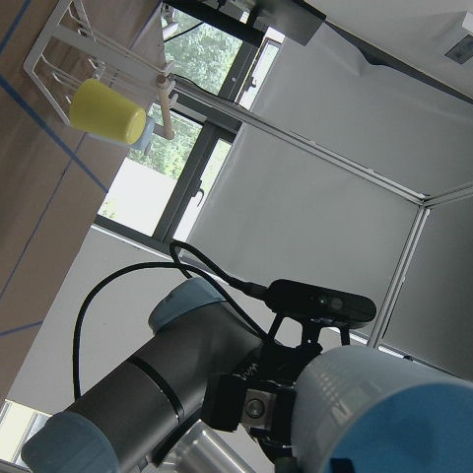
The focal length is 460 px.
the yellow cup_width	0.063 meters
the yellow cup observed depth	0.633 meters
